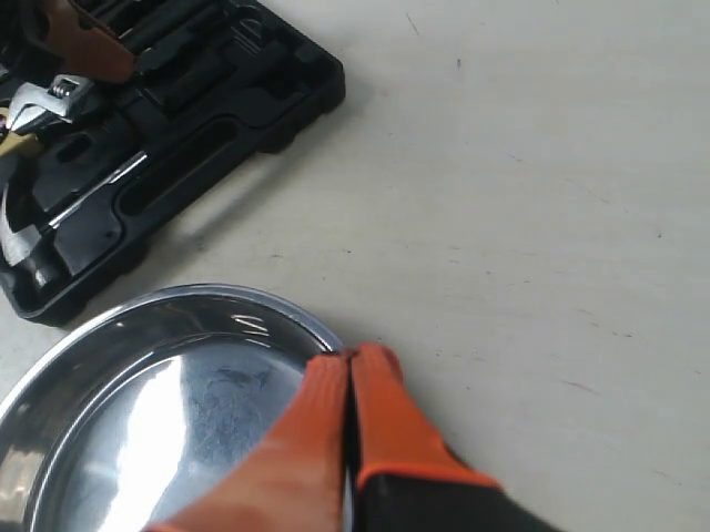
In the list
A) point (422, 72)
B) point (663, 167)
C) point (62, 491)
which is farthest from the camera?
point (422, 72)

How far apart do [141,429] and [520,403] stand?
0.213m

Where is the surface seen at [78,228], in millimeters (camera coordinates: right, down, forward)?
(-177, -10, 355)

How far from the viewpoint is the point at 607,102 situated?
0.373 m

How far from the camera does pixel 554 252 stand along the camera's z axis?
329mm

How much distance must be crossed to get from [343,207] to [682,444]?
23.1 centimetres

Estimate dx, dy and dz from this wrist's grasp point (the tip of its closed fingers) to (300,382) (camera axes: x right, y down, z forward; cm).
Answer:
(-3.0, 4.9, 19.6)

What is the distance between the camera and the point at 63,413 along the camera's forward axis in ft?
1.038

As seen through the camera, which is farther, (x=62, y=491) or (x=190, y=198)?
(x=190, y=198)

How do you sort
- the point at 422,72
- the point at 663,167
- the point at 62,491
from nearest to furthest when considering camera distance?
the point at 62,491
the point at 663,167
the point at 422,72

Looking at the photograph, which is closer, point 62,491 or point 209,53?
point 62,491

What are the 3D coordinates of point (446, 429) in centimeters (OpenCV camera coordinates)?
(4.9, 9.9, 29.2)

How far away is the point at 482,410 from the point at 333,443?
0.765 ft

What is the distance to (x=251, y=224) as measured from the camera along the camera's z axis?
376 mm

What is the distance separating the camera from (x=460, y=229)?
346 mm

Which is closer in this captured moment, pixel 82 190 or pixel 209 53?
pixel 82 190

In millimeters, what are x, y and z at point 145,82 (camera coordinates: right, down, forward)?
(-159, -123, 421)

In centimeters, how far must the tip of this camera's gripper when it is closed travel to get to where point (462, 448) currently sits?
19.1

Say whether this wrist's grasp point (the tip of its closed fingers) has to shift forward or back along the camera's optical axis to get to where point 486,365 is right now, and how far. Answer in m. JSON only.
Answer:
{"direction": "forward", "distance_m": 0.184}

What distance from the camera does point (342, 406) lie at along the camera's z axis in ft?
0.299

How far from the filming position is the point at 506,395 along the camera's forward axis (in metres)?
0.295

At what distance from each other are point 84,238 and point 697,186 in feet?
1.244

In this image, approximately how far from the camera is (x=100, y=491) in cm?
30.4

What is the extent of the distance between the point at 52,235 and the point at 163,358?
0.114 meters

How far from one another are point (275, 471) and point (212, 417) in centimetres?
26.1

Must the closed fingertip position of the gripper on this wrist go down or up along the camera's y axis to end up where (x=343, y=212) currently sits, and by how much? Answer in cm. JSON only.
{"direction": "up", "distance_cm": 5.3}

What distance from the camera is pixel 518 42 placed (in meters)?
0.412
